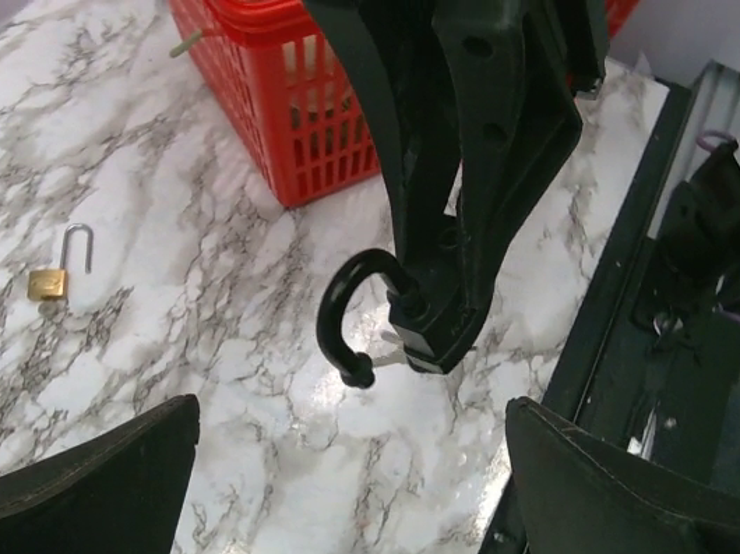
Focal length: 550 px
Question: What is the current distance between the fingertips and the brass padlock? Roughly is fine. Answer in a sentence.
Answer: The brass padlock is 0.44 metres away.

